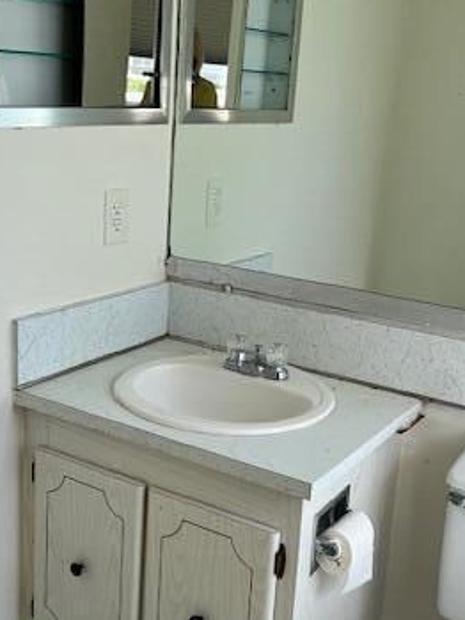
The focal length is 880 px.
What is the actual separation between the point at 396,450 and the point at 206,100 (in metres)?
0.98

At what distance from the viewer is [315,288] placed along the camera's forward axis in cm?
213

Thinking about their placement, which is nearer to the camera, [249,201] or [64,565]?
[64,565]

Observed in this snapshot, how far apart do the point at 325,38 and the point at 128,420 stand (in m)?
1.06

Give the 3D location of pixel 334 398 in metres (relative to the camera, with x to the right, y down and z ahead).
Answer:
(0.22, 0.20, 1.95)

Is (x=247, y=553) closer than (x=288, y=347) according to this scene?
Yes

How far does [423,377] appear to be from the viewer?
198cm

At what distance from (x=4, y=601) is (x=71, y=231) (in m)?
0.87

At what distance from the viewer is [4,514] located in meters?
1.95

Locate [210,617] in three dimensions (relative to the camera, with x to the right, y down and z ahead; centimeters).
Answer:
(-4, 62, 175)

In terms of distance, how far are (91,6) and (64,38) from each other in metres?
0.10

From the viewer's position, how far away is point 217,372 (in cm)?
208

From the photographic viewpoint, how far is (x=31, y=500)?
1.98m

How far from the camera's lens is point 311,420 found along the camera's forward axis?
1.81m

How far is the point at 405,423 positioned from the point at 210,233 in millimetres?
715

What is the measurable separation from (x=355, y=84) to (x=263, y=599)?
4.01 feet

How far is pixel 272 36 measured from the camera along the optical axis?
223 cm

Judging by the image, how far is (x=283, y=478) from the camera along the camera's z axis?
1.58 metres

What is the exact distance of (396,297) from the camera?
80.0 inches

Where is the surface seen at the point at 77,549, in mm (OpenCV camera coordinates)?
(-344, 531, 1910)
